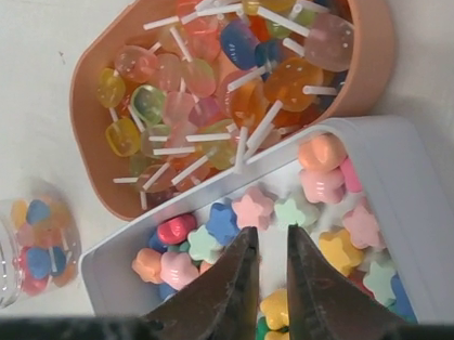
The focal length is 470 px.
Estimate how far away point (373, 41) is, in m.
0.175
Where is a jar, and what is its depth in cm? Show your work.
Pixel: (15, 242)
Endpoints: (2, 200), (26, 297)
Size in the image = √((26 − 2)² + (297 − 200)²) = 100 px
Actual size ≈ 7.9 cm
Distance from the camera = focal length × actual size ÷ size in the image = 470 × 7.9 ÷ 100 = 37.1 cm
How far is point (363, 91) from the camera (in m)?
0.181
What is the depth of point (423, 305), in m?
0.149
